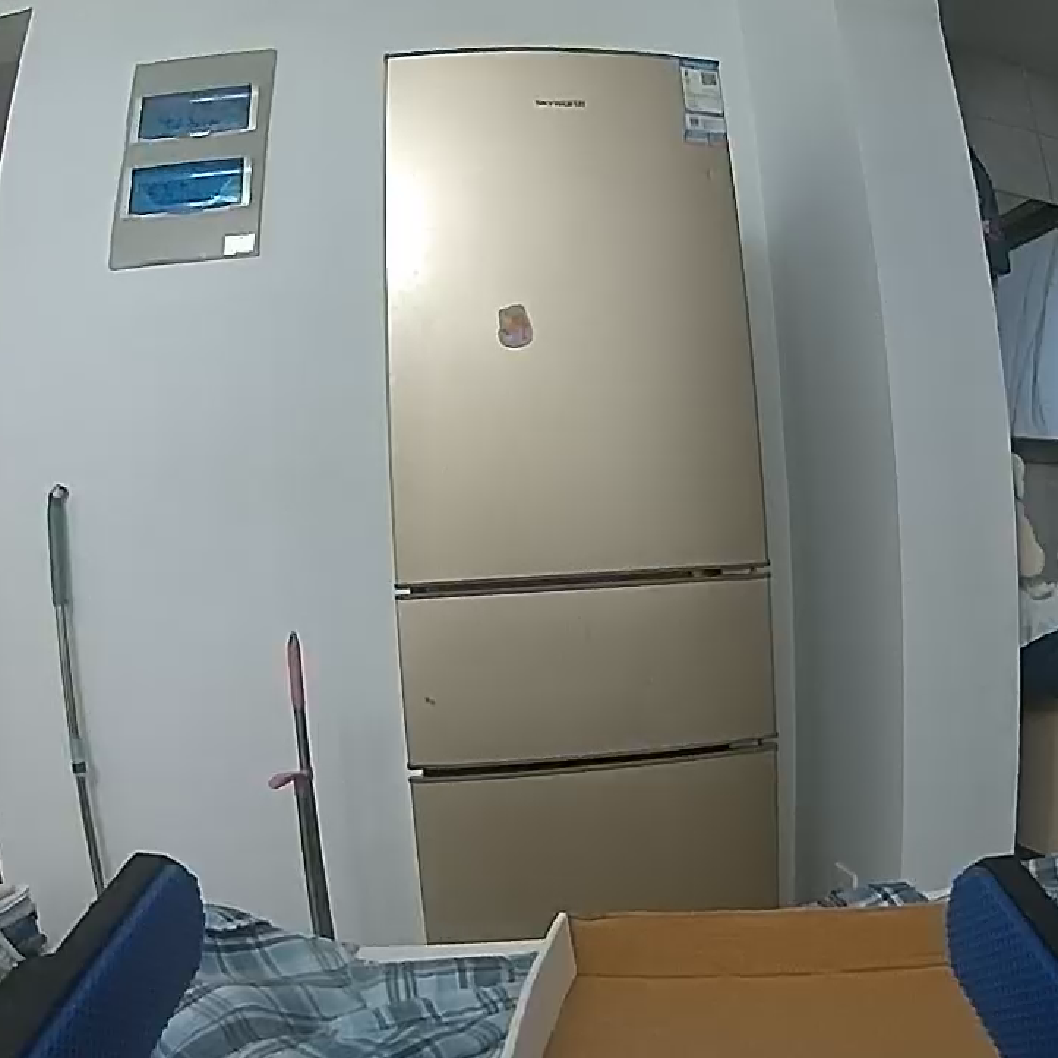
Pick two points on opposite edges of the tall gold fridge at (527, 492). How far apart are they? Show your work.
Physical size ≈ 51.8 cm
Endpoints: (393, 500), (761, 480)
Apparent size = √((761 − 393)² + (500 − 480)²) = 369 px
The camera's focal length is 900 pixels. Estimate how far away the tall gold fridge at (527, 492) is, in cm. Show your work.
Depth = focal length × physical size / apparent size = 900 × 51.8 / 369 = 126.3 cm
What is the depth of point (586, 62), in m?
1.22
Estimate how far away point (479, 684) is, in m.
1.21
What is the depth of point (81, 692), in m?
1.60
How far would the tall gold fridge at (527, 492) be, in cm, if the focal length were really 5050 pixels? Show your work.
Depth = focal length × physical size / apparent size = 5050 × 51.8 / 369 = 708.9 cm
